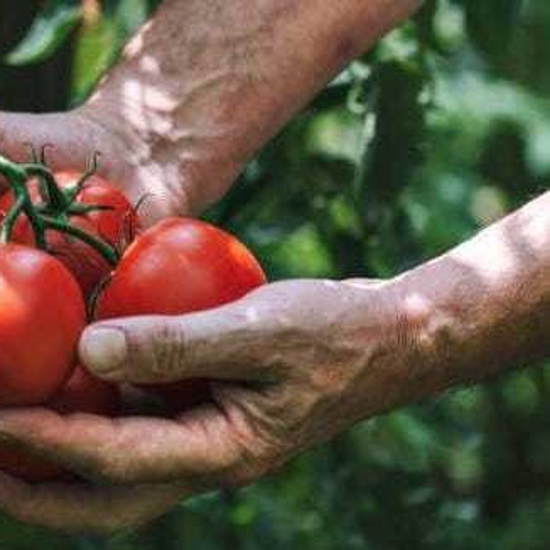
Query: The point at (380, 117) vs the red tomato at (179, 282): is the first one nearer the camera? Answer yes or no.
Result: No
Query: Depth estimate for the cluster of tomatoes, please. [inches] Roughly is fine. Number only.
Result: 38
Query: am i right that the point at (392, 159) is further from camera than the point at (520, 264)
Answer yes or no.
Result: Yes
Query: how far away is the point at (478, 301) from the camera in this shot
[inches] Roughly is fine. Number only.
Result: 43
